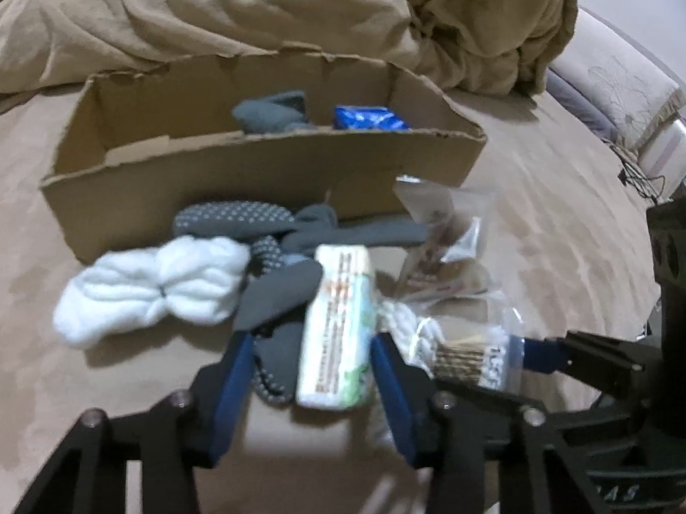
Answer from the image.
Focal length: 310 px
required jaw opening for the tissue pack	27 mm
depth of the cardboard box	130 mm
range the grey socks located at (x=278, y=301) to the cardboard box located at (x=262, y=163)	60 mm
